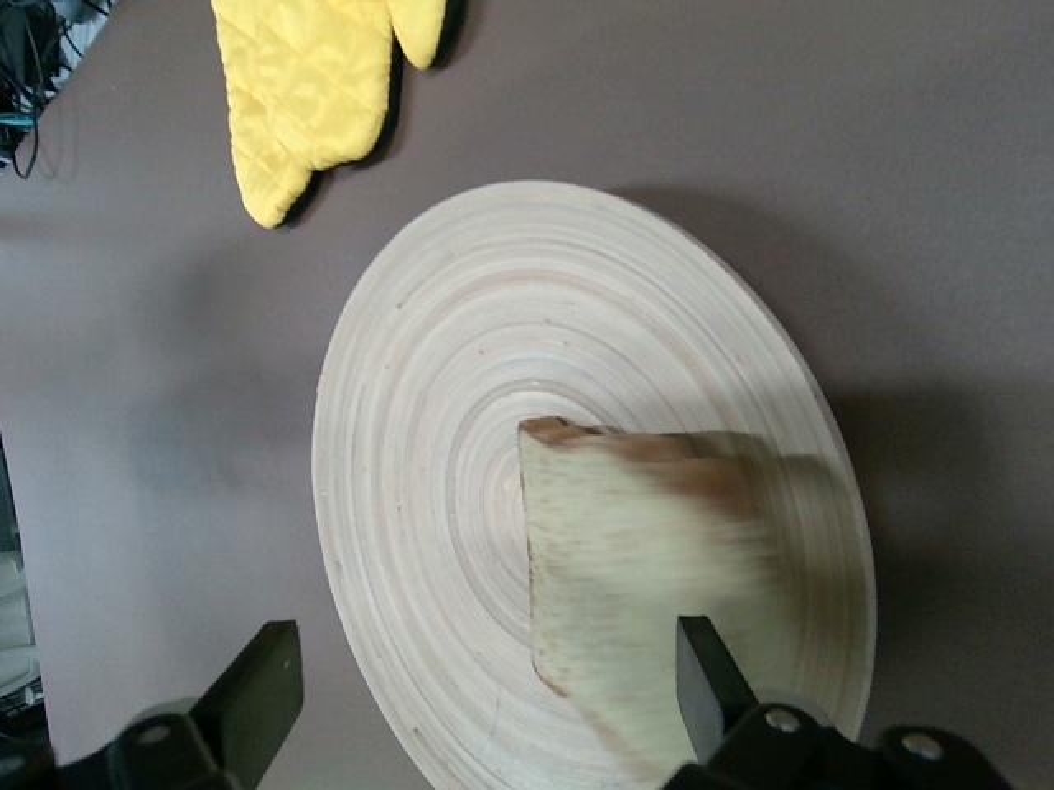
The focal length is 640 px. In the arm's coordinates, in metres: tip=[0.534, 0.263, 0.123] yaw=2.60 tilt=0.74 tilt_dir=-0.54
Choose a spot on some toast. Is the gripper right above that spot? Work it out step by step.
Toast: at (641, 560)
Going straight down, the gripper lands at: (662, 542)
Offset right in the image ≈ -0.008 m
Offset up in the image ≈ -0.008 m
Image right, in the arm's axes = (cos(yaw), sin(yaw)) = (cos(2.60), sin(2.60)) = (-0.857, 0.516)
Image up, in the arm's axes = (-sin(yaw), cos(yaw)) = (-0.516, -0.857)
Move = offset right * image right + offset up * image up = -0.008 * (-0.857, 0.516) + (-0.008) * (-0.516, -0.857) = (0.011, 0.003) m
Goal = tip + move = (0.534, 0.263) + (0.011, 0.003) = (0.545, 0.266) m
Length of the move = sqrt(0.011^2 + 0.003^2) = 0.011 m
Lined up (within 0.02 m)? 0.011 < 0.02, so yes
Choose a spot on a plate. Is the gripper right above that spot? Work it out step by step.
Plate: at (429, 428)
Going straight down, the gripper lands at: (662, 542)
Offset right in the image ≈ -0.155 m
Offset up in the image ≈ 0.022 m
Image right, in the arm's axes = (cos(yaw), sin(yaw)) = (cos(2.60), sin(2.60)) = (-0.857, 0.516)
Image up, in the arm's axes = (-sin(yaw), cos(yaw)) = (-0.516, -0.857)
Move = offset right * image right + offset up * image up = -0.155 * (-0.857, 0.516) + 0.022 * (-0.516, -0.857) = (0.121, -0.099) m
Goal = tip + move = (0.534, 0.263) + (0.121, -0.099) = (0.655, 0.164) m
Length of the move = sqrt(0.121^2 + (-0.099)^2) = 0.156 m
Lined up (within 0.02 m)? 0.156 >= 0.02, so no
